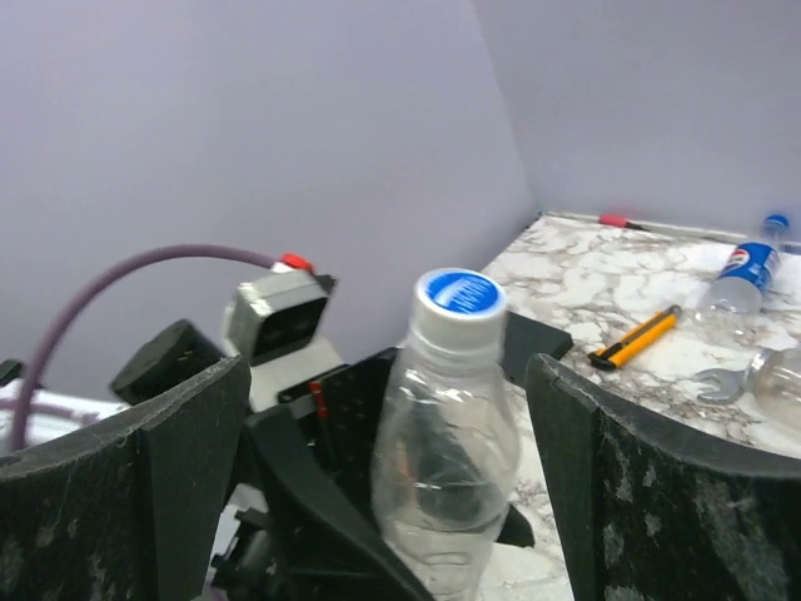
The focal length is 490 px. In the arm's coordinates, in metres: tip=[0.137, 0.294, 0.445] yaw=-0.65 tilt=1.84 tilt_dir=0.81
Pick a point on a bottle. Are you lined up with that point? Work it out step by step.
Bottle: at (446, 457)
Spot straight below the gripper: (450, 481)
Offset right in the picture ~ 0.002 m
Offset up in the picture ~ 0.004 m
Picture right, in the arm's axes = (cos(yaw), sin(yaw)) = (cos(-0.65), sin(-0.65)) = (0.796, -0.605)
Picture up, in the arm's axes = (-sin(yaw), cos(yaw)) = (0.605, 0.796)
Move = offset right * picture right + offset up * picture up = 0.002 * (0.796, -0.605) + 0.004 * (0.605, 0.796) = (0.004, 0.002) m
Target = tip + move = (0.137, 0.294) + (0.004, 0.002) = (0.141, 0.296) m
Length of the move = sqrt(0.004**2 + 0.002**2) = 0.004 m
Lined up (within 0.02 m)? 0.004 < 0.02, so yes
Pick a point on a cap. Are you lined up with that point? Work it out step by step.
Cap: at (457, 324)
Spot straight below the gripper: (450, 481)
Offset right in the picture ~ 0.023 m
Offset up in the picture ~ 0.014 m
Picture right, in the arm's axes = (cos(yaw), sin(yaw)) = (cos(-0.65), sin(-0.65)) = (0.796, -0.605)
Picture up, in the arm's axes = (-sin(yaw), cos(yaw)) = (0.605, 0.796)
Move = offset right * picture right + offset up * picture up = 0.023 * (0.796, -0.605) + 0.014 * (0.605, 0.796) = (0.027, -0.003) m
Target = tip + move = (0.137, 0.294) + (0.027, -0.003) = (0.164, 0.291) m
Length of the move = sqrt(0.027**2 + (-0.003)**2) = 0.027 m
Lined up (within 0.02 m)? 0.027 >= 0.02, so no
